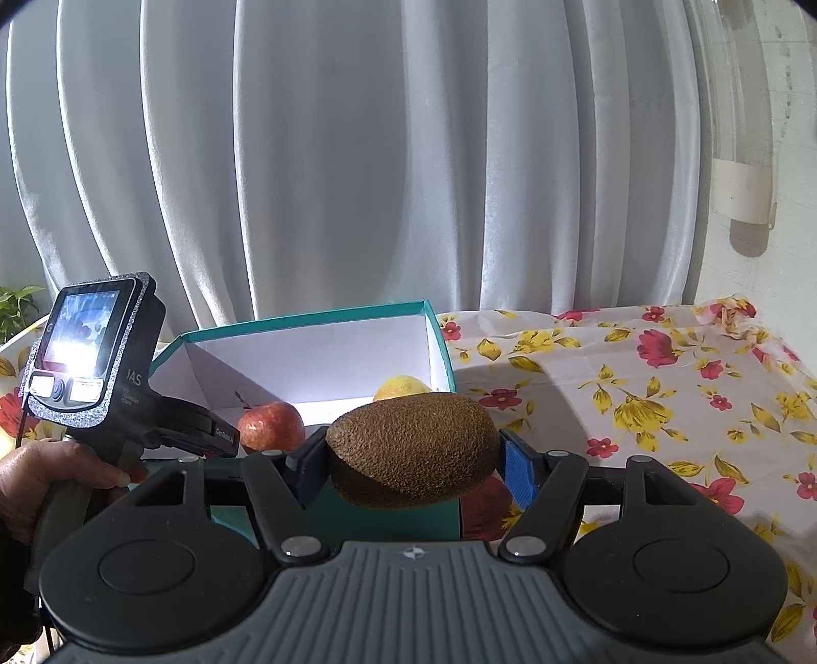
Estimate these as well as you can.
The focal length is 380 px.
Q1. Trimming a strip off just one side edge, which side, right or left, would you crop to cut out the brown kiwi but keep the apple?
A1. right

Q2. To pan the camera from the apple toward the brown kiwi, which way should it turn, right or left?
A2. right

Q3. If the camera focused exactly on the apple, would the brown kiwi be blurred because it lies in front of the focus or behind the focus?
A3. in front of the focus

